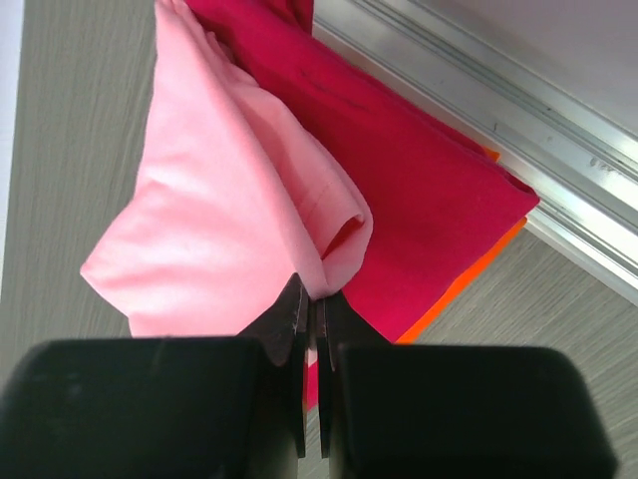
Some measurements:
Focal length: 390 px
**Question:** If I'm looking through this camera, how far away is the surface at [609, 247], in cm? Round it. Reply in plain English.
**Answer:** The surface at [609, 247] has a depth from the camera of 21 centimetres.

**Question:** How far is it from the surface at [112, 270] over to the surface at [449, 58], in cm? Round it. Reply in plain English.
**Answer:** Between the surface at [112, 270] and the surface at [449, 58], the distance is 27 centimetres.

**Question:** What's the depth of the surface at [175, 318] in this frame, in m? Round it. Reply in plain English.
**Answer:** The surface at [175, 318] is at a depth of 0.26 metres.

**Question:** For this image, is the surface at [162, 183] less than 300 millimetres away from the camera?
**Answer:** Yes.

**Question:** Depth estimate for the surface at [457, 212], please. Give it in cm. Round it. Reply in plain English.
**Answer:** The surface at [457, 212] has a depth from the camera of 19 centimetres.

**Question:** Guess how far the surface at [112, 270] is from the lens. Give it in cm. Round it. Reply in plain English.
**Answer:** The z-distance from the camera to the surface at [112, 270] is 29 centimetres.

